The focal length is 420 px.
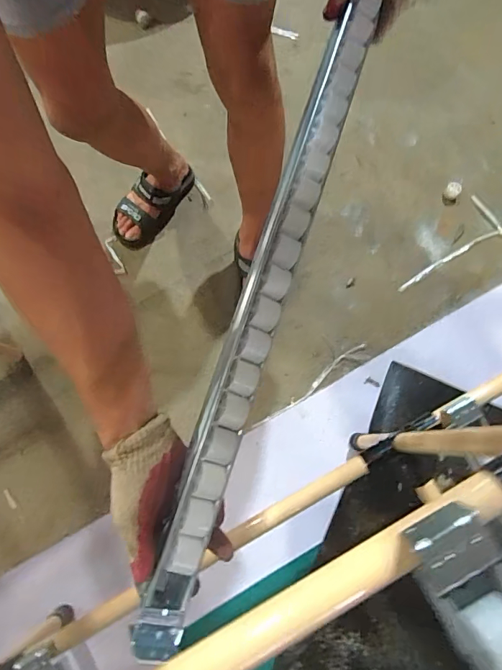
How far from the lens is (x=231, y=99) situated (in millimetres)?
632

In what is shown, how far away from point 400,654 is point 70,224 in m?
0.907

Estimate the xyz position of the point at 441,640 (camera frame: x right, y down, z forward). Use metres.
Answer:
(0.347, 0.555, 0.764)

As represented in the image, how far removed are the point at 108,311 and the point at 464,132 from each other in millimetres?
1128

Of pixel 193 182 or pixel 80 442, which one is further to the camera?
pixel 193 182

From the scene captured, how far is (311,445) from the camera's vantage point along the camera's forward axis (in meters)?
0.874

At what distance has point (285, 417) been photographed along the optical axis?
897mm

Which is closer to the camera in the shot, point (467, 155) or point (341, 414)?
point (341, 414)

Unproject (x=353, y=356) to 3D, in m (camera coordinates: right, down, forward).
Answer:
(0.235, 0.050, 0.963)

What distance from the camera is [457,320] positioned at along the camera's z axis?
96.0cm

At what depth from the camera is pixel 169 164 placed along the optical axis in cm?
94.2

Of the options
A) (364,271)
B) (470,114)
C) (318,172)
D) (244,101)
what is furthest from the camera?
(470,114)

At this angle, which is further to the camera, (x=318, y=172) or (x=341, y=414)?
(x=341, y=414)

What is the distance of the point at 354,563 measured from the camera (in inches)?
10.71

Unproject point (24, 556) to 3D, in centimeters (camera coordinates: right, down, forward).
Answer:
(-45.4, 44.4, 84.7)

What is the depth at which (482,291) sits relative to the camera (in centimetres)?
99.1

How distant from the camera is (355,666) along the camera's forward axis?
0.777 metres

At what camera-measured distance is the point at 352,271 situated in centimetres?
102.0

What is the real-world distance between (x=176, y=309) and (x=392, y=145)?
2.320 feet

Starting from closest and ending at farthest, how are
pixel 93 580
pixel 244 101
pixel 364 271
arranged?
1. pixel 244 101
2. pixel 93 580
3. pixel 364 271

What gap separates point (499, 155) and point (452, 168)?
145 mm

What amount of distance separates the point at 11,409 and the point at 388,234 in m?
0.970

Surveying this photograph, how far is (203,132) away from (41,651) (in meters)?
1.123
